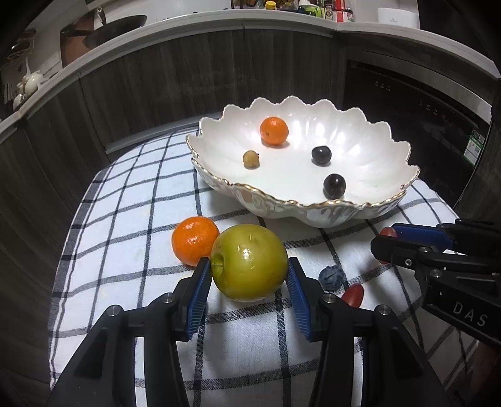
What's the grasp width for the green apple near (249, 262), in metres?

I'd put it at 0.045 m.

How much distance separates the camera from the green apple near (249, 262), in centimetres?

9.6 cm from the camera.

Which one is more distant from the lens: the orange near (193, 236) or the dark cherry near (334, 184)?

The farther one is the dark cherry.

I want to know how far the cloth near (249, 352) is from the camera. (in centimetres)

I'd say 11.2 cm.

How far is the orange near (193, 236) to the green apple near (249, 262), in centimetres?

It comes to 7.2 cm.

